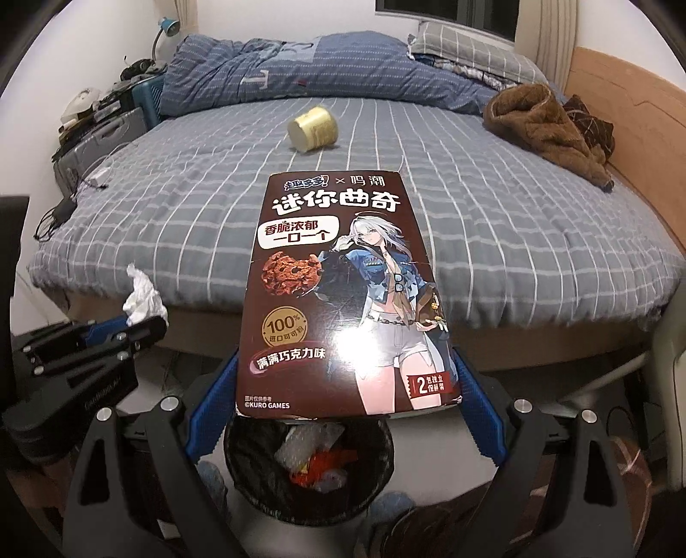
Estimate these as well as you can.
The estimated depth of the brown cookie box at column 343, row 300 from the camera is 112 mm.
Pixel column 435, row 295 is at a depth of 114 mm.
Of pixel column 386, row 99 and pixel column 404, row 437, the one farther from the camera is pixel column 386, row 99.
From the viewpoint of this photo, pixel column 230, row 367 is 92 mm away.
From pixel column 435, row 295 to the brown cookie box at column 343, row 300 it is 41 mm.
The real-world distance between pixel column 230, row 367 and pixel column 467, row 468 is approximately 711 mm.
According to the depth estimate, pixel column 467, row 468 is 507 mm from the camera.
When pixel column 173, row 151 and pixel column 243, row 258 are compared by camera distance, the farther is pixel column 173, row 151.
